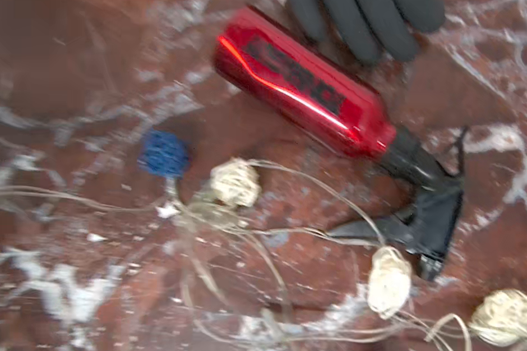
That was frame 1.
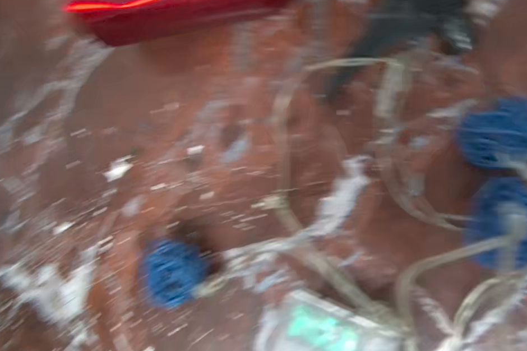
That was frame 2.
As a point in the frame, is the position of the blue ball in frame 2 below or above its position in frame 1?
below
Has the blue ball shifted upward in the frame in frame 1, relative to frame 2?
yes
